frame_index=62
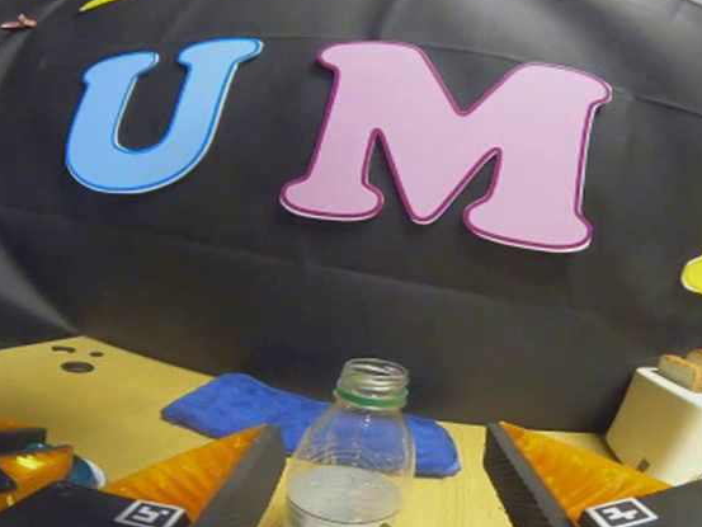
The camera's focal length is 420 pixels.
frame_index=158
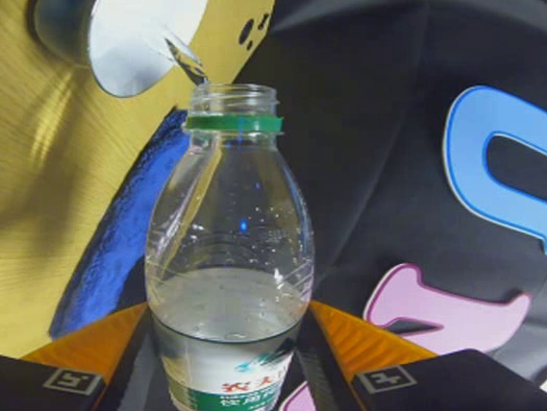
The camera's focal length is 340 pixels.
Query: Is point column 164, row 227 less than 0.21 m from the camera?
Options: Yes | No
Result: Yes
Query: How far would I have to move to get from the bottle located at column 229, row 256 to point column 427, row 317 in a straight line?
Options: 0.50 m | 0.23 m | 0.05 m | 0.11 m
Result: 0.50 m
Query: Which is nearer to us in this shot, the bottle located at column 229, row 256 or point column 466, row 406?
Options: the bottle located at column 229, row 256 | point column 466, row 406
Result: point column 466, row 406
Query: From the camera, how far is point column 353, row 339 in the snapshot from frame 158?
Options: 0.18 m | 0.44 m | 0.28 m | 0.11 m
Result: 0.11 m
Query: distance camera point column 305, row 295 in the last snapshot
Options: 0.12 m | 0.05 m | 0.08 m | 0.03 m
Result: 0.12 m
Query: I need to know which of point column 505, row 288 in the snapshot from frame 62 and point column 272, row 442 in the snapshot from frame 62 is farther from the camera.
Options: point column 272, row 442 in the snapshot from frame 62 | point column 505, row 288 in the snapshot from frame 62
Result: point column 505, row 288 in the snapshot from frame 62
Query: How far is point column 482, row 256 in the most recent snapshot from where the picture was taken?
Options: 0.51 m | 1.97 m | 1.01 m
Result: 0.51 m
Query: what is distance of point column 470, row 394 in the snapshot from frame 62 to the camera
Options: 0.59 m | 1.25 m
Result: 0.59 m
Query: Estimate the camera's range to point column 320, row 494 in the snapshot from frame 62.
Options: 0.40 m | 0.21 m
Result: 0.21 m
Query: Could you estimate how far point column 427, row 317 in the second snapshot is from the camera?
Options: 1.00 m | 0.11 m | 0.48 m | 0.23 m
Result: 0.48 m
